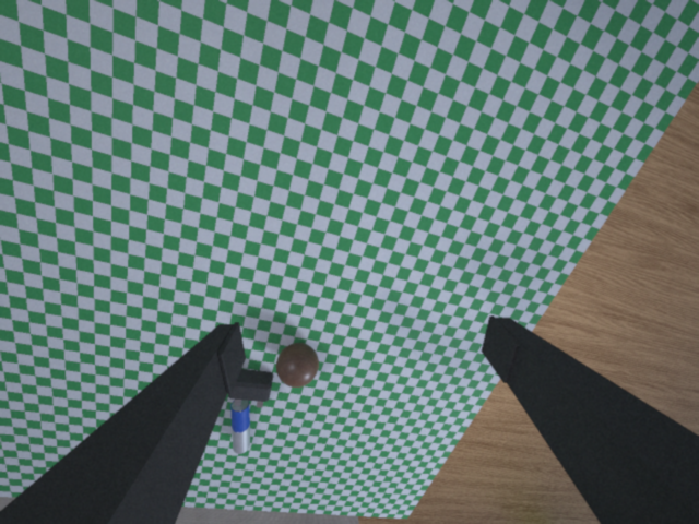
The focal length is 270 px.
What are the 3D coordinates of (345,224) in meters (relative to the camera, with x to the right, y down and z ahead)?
(-0.003, -0.032, 0.231)

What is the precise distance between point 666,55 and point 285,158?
297mm

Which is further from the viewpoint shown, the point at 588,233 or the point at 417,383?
the point at 417,383

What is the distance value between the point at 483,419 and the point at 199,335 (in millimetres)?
1872

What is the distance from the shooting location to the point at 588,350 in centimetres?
149.3

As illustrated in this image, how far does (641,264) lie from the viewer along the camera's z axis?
1.303m

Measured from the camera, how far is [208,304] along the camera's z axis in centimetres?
24.7

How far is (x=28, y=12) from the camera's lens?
6.37 inches

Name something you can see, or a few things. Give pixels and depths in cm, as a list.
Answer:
- ball [297, 365]: 24.0 cm
- battery [240, 426]: 28.5 cm
- plug [252, 386]: 26.2 cm

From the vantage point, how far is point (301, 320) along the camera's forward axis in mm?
264

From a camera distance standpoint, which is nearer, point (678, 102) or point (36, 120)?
point (36, 120)

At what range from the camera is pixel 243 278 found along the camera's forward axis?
24.1 centimetres

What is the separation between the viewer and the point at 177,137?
0.637 ft

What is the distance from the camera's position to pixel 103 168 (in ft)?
0.647

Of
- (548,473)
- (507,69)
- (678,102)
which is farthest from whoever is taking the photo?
(548,473)

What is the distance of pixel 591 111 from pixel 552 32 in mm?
69

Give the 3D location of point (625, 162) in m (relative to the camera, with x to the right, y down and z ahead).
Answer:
(0.236, -0.086, 0.235)

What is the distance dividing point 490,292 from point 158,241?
30.3 centimetres
